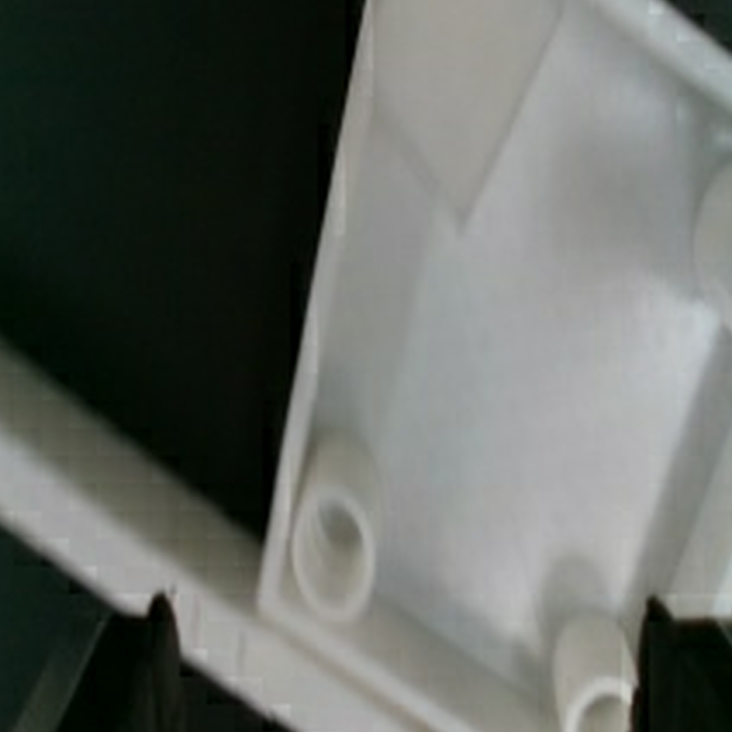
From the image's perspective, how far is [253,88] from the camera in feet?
0.69

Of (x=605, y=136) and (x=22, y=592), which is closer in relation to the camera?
(x=605, y=136)

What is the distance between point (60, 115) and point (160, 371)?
0.07 metres

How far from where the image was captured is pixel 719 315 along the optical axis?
18.5cm

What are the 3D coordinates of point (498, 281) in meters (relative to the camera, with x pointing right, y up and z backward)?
(0.051, 0.018, -0.210)

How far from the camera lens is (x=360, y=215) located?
21.1 cm

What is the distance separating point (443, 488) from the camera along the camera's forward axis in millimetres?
230

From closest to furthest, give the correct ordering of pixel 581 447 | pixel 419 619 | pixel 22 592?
pixel 581 447
pixel 419 619
pixel 22 592

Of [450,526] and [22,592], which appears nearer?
[450,526]

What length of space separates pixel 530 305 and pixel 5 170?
0.707ft

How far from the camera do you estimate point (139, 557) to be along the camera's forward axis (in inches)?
8.79

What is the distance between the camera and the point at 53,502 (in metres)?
0.22

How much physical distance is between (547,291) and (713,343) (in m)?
0.06

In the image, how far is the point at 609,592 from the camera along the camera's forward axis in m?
0.23

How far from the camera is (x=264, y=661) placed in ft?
0.75

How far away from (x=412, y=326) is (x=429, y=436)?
2.8cm

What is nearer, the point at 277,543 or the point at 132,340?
the point at 277,543

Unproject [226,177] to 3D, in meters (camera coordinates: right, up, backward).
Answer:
(-0.055, 0.042, -0.218)

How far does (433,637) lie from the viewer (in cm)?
24.3

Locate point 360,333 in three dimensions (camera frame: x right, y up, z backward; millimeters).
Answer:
(-2, 7, -221)

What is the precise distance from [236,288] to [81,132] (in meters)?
0.07

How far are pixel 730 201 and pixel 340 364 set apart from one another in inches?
5.68

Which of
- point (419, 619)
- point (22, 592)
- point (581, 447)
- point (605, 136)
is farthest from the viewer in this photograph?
point (22, 592)
